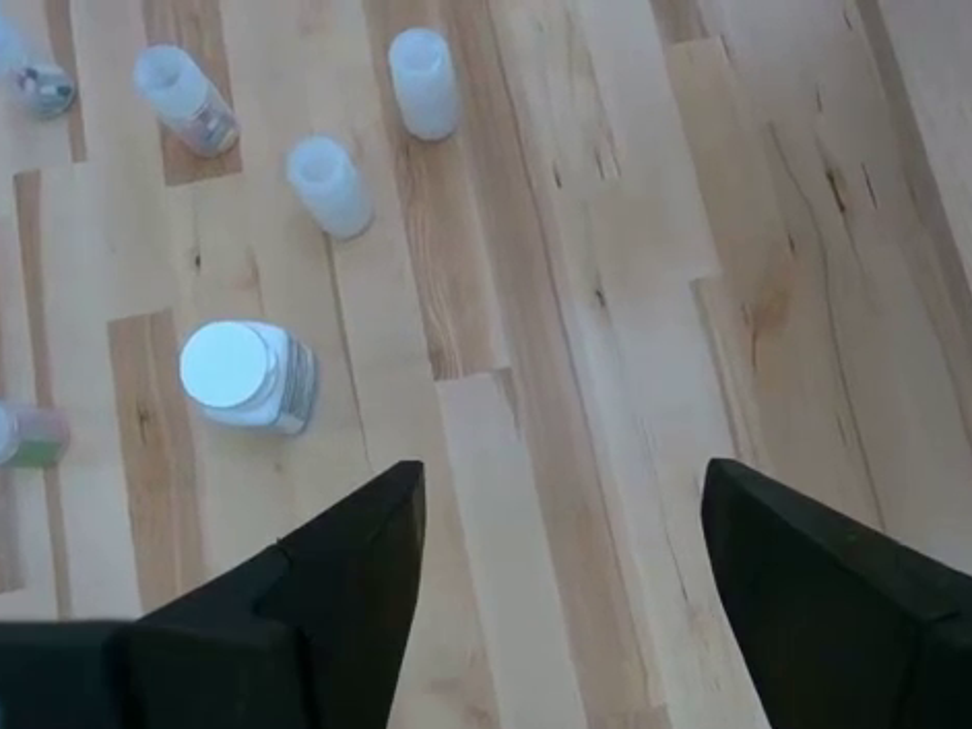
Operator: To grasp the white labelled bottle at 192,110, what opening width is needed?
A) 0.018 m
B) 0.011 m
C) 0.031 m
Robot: C
